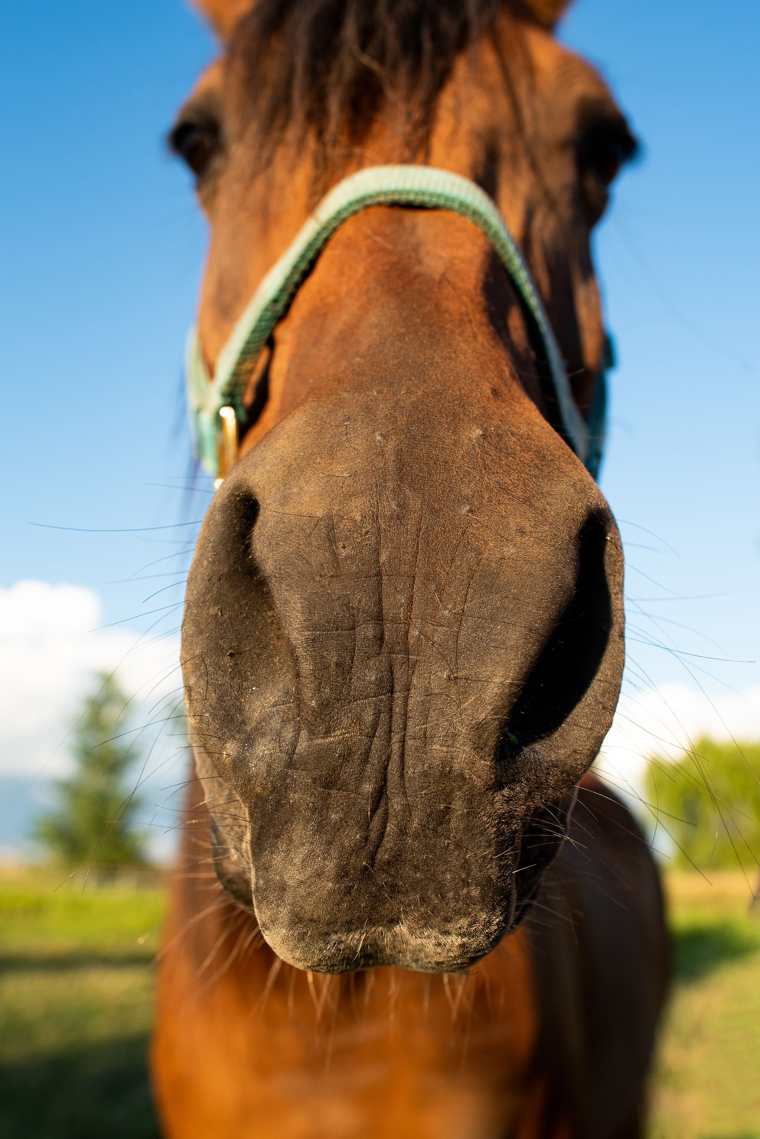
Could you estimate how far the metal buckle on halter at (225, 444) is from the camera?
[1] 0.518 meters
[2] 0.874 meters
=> [1] 0.518 meters
